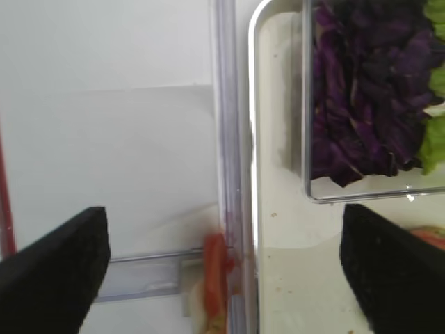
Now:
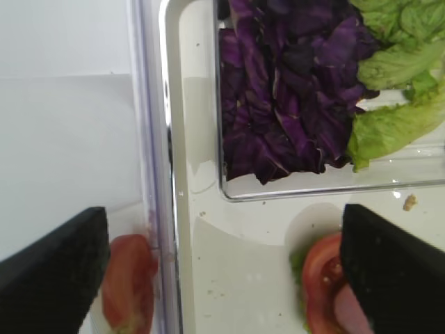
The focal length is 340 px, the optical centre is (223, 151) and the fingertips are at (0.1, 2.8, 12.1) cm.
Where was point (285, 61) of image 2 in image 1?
[365, 70]
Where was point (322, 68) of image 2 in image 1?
[397, 77]
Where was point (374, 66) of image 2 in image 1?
[444, 74]
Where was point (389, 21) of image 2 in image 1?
out of view
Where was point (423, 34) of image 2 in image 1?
out of view
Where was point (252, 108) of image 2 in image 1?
[330, 114]
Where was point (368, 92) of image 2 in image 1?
[436, 99]
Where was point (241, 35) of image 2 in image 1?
[323, 47]
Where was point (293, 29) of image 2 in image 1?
[370, 41]
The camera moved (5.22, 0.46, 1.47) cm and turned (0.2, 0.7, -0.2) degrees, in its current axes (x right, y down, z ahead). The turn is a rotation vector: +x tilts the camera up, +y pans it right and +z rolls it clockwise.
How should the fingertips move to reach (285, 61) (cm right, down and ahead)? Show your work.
Match in image 1: (365, 70)
Lens distortion: small
Without the rotation = (365, 70) rotated by (-0.2, -0.7, 0.2) degrees = (360, 72)
Shift in x = 360 - 285 = 75 px
Pixels from centre = 360 - 223 = 137 px
Depth = (focal length × move right - pixels from centre × move ahead) / shift = (340 × 5.22 - 137 × 1.47) / 75 = (1774.8 - 201.39) / 75 = 1573.41 / 75 = 21.0 cm
Right of the camera = (x - centre x) × depth / focal length = (285 - 223) × 21.0 / 340 = 3.8 cm
Down from the camera = (y - centre y) × depth / focal length = (61 - 151) × 21.0 / 340 = -5.6 cm
Offset = (right, down, depth) - fingertips = (3.8, -5.6, 21.0) - (0.1, 2.8, 12.1) = (3.7, -8.4, 8.9) cm
Would closing now pinch that exact spot? no
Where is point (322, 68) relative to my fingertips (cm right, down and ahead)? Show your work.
Match in image 1: (397, 77)
Lens distortion: small
Without the rotation = (397, 77) rotated by (-0.2, -0.7, 0.2) degrees = (392, 79)
Shift in x = 392 - 322 = 70 px
Pixels from centre = 392 - 223 = 169 px
Depth = (focal length × move right - pixels from centre × move ahead) / shift = (340 × 5.22 - 169 × 1.47) / 70 = (1774.8 - 248.43) / 70 = 1526.37 / 70 = 21.8 cm
Right of the camera = (x - centre x) × depth / focal length = (322 - 223) × 21.8 / 340 = 6.3 cm
Down from the camera = (y - centre y) × depth / focal length = (68 - 151) × 21.8 / 340 = -5.3 cm
Offset = (right, down, depth) - fingertips = (6.3, -5.3, 21.8) - (0.1, 2.8, 12.1) = (6.2, -8.1, 9.7) cm
Would closing now pinch that exact spot? no
